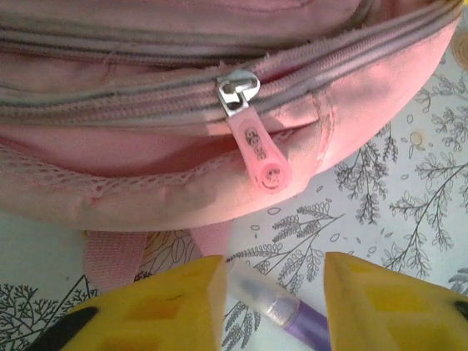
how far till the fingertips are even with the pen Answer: About 3.6 centimetres, forward only.
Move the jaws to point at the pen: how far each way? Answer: Slide 0.7 centimetres to the right and 6.9 centimetres down.
